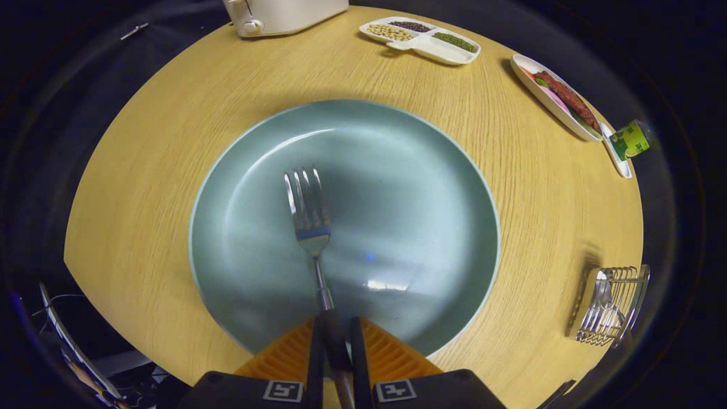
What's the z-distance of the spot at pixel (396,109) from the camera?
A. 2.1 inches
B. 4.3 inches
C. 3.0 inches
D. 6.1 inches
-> D
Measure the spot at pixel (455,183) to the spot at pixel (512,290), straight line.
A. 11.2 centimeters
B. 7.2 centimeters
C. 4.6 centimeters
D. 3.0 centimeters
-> A
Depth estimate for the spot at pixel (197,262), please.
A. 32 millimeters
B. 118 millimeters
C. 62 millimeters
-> B
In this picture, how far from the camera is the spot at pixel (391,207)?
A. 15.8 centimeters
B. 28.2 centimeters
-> A
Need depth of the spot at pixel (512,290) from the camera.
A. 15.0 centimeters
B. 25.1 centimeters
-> A
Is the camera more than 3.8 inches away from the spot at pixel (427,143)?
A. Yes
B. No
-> A
